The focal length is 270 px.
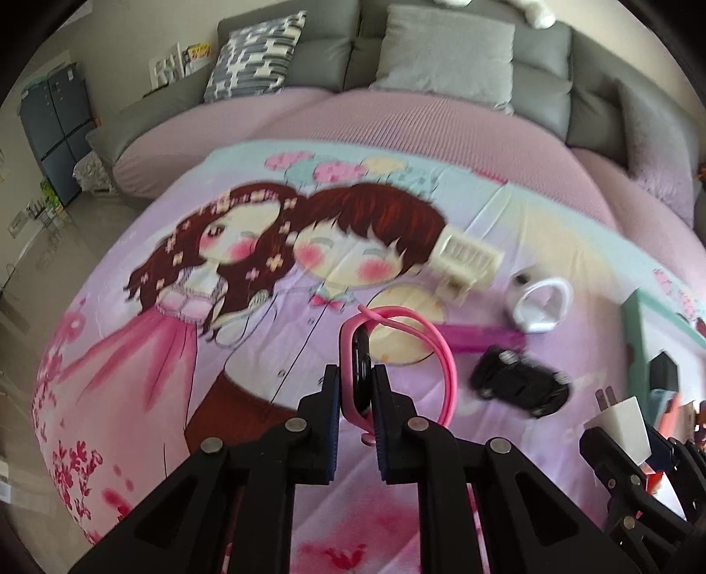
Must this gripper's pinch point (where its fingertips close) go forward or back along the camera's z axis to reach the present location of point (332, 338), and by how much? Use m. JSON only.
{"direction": "forward", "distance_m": 0.052}

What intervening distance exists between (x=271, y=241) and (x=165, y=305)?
11.4cm

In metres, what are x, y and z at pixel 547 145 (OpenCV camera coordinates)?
(0.440, -0.356, 0.412)

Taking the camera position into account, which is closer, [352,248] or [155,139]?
[352,248]

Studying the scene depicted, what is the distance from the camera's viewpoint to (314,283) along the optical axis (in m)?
0.207

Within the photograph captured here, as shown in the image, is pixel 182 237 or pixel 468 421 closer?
pixel 468 421

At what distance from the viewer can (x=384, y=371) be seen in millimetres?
109

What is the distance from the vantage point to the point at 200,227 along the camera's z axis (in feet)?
0.818

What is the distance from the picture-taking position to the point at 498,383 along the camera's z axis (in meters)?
0.144

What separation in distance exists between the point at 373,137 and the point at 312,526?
488mm

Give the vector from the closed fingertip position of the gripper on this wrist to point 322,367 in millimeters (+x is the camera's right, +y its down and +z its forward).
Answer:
(-19, 6, 41)

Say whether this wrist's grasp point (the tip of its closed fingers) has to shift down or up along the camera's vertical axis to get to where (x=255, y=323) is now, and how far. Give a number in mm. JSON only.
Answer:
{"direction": "up", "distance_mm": 20}

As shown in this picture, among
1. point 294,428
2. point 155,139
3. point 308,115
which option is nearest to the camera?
point 294,428

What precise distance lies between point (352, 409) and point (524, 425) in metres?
0.125

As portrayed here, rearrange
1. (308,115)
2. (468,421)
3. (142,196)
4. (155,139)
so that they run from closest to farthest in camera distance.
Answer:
(468,421) < (308,115) < (155,139) < (142,196)

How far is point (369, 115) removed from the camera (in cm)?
44.9

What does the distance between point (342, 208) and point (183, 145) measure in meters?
0.633

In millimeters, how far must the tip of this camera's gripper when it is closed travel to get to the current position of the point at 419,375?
58

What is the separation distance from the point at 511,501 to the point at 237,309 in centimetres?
20.4

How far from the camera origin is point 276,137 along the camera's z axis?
0.424m

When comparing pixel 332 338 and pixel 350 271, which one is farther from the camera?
pixel 350 271

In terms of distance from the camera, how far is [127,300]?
0.669ft

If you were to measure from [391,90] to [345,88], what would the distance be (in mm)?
304

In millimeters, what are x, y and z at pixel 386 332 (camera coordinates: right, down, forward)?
(24, 20, 184)

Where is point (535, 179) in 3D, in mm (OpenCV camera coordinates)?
(290, -196, 324)

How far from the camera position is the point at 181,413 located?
5.88 inches

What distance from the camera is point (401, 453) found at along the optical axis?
0.068m
